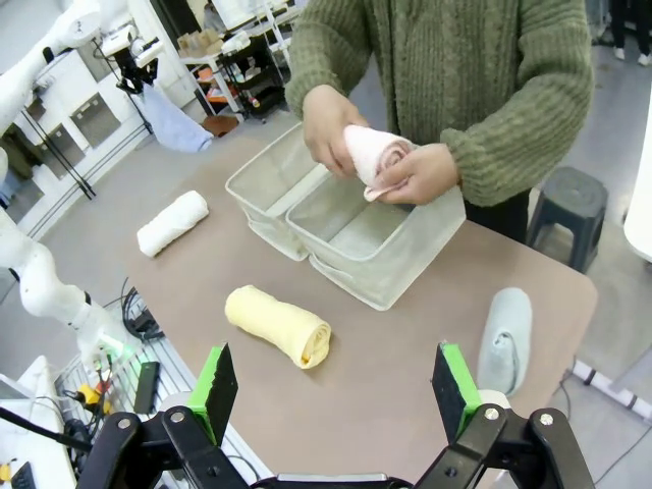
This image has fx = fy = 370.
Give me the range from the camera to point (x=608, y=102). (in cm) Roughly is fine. about 204 cm
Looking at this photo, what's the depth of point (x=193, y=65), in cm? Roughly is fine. about 332 cm
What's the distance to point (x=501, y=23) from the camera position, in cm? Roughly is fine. about 45 cm
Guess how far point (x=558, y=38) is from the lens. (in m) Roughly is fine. about 0.38 m
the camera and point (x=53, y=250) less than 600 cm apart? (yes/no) yes
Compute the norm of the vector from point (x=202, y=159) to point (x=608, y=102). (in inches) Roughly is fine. about 134 in
